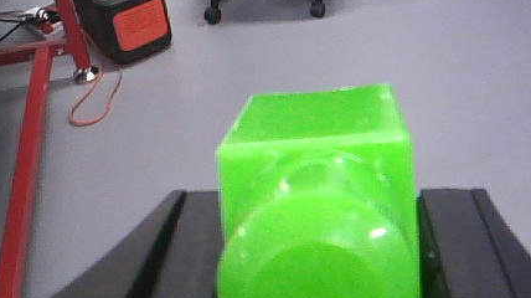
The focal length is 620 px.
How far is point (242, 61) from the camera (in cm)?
197.4
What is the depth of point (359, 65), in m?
1.938
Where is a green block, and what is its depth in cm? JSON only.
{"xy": [320, 287], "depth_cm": 8.1}
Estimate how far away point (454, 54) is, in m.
1.961
